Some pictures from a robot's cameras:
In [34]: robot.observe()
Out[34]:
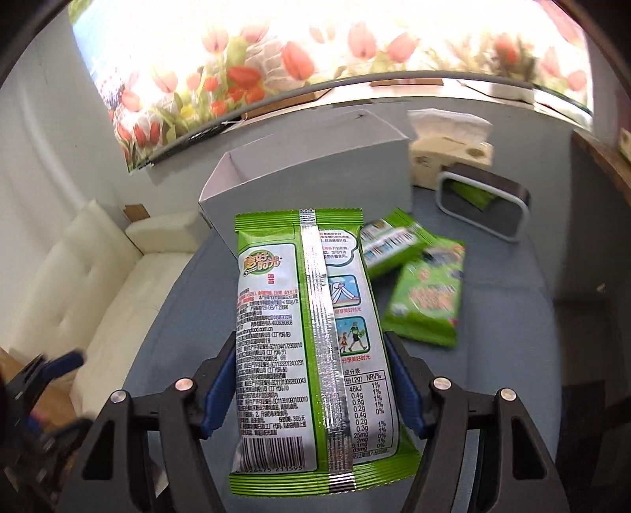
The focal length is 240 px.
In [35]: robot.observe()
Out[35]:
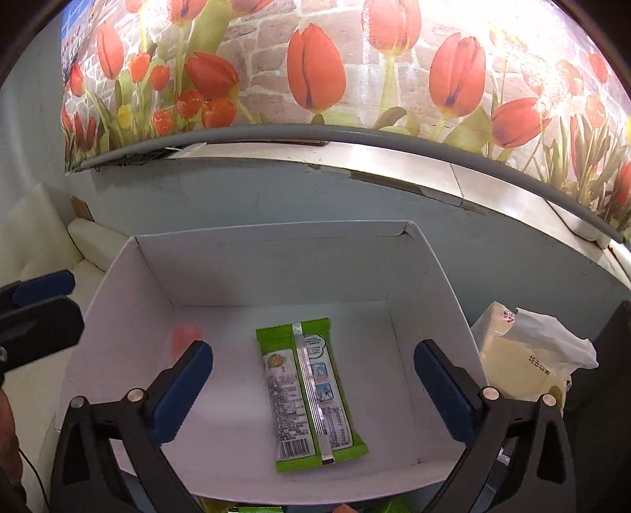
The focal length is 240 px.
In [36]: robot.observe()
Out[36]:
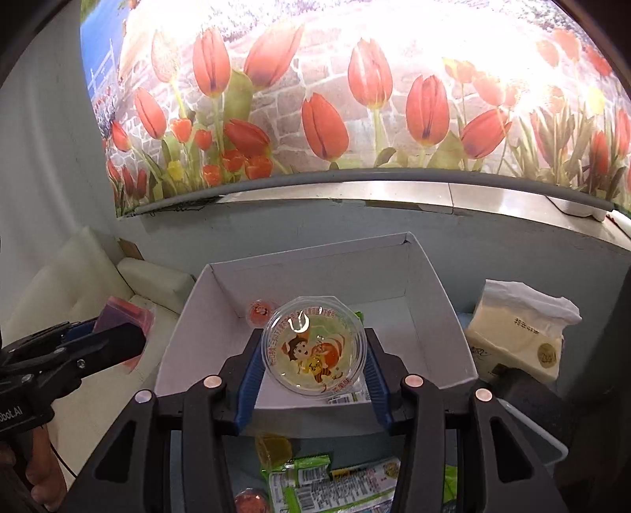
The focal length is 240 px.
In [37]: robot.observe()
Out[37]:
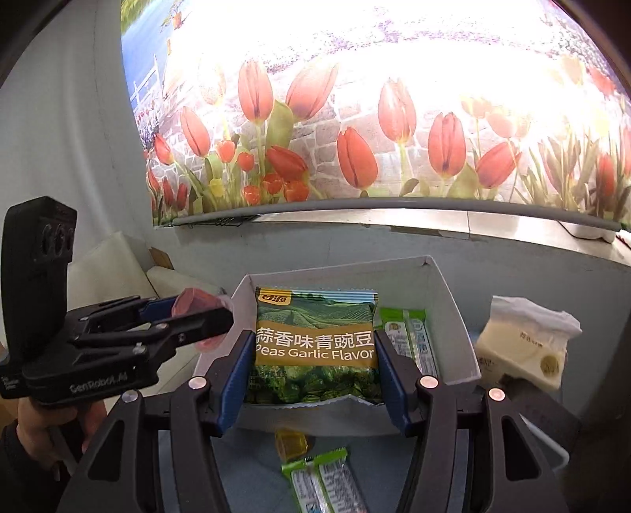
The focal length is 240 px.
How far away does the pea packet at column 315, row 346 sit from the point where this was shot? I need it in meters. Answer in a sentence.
The pea packet at column 315, row 346 lies at roughly 0.107 metres from the camera.
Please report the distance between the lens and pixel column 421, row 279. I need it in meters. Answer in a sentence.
In this image, the depth of pixel column 421, row 279 is roughly 0.340 metres.
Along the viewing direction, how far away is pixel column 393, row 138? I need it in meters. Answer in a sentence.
The picture puts pixel column 393, row 138 at a depth of 0.304 metres.
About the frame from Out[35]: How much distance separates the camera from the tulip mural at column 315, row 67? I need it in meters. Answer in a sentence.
The estimated depth of the tulip mural at column 315, row 67 from the camera is 0.180 metres.
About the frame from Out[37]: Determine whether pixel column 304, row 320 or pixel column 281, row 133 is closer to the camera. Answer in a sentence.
Of pixel column 304, row 320 and pixel column 281, row 133, the shallower in depth is pixel column 304, row 320.
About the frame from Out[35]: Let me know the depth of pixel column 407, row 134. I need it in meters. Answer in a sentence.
The camera is separated from pixel column 407, row 134 by 0.208 metres.
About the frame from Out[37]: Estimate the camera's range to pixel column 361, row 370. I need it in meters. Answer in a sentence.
The camera sees pixel column 361, row 370 at a depth of 0.096 metres.
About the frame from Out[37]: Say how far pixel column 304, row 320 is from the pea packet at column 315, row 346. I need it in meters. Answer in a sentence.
The segment joining pixel column 304, row 320 and the pea packet at column 315, row 346 has a length of 0.017 metres.
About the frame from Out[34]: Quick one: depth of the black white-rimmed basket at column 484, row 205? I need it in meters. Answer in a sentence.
In camera coordinates, the black white-rimmed basket at column 484, row 205 has a depth of 0.267 metres.
